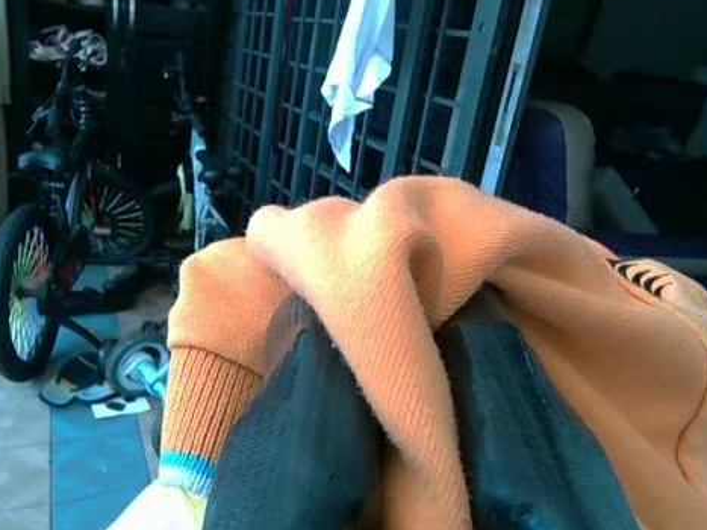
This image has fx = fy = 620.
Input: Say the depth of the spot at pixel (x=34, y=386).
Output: 144.8 cm
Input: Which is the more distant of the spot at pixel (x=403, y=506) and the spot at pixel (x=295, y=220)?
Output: the spot at pixel (x=295, y=220)
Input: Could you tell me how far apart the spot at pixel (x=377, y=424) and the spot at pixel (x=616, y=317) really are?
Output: 5.4 cm
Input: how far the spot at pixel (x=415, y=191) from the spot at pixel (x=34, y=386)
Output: 158.8 cm
